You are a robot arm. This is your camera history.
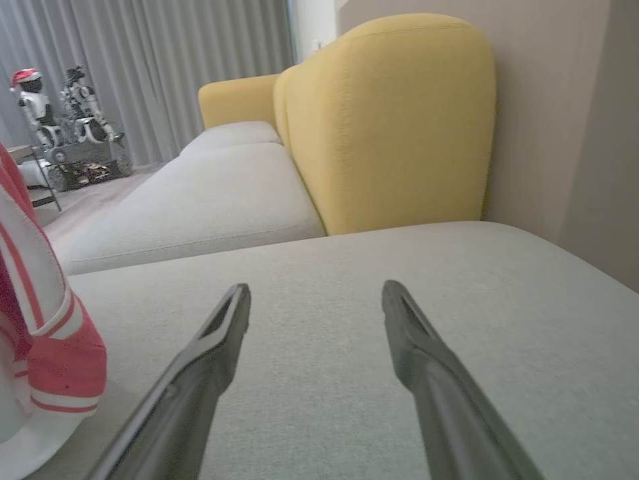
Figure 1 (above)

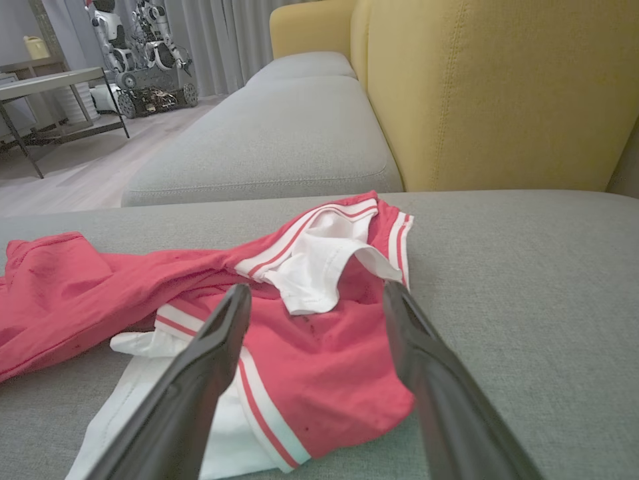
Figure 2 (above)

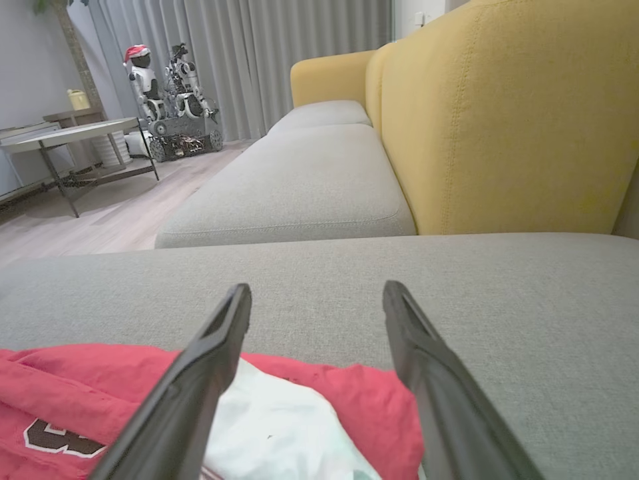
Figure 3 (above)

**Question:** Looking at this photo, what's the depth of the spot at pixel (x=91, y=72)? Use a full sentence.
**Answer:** Along the camera's viewing axis, the spot at pixel (x=91, y=72) is 322.9 centimeters out.

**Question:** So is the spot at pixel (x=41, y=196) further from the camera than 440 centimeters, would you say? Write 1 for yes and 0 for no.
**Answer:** 0

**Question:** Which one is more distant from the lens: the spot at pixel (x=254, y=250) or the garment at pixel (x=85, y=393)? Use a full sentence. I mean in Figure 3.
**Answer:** Of the spot at pixel (x=254, y=250) and the garment at pixel (x=85, y=393), the camera is farther from the spot at pixel (x=254, y=250).

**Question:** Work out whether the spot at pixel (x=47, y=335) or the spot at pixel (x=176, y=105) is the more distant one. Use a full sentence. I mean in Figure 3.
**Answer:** Of the spot at pixel (x=47, y=335) and the spot at pixel (x=176, y=105), the one farther from the camera is the spot at pixel (x=176, y=105).

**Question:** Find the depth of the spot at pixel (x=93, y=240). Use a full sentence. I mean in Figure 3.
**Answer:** The image puts the spot at pixel (x=93, y=240) at a depth of 160.1 centimeters.

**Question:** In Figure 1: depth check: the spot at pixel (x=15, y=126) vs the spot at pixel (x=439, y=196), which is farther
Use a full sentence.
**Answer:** Between the spot at pixel (x=15, y=126) and the spot at pixel (x=439, y=196), the one lying at greater depth is the spot at pixel (x=15, y=126).

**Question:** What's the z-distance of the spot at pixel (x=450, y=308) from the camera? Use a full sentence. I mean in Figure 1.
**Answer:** The camera is separated from the spot at pixel (x=450, y=308) by 32.6 centimeters.

